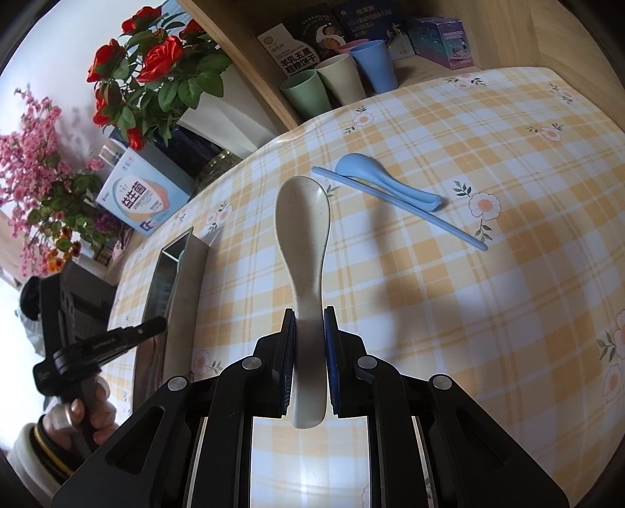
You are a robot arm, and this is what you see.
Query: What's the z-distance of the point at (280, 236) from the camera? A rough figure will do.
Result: 14cm
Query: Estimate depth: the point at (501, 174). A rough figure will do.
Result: 16cm
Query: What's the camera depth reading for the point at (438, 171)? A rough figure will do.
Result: 20cm
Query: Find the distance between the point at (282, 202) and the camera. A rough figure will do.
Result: 14cm
